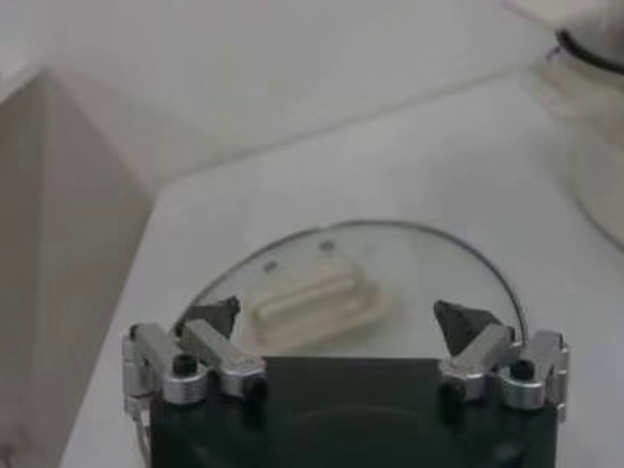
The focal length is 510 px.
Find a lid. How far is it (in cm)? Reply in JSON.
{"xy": [340, 288], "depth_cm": 36.0}
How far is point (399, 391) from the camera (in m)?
0.150
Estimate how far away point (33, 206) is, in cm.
71.0
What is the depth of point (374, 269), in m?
0.428
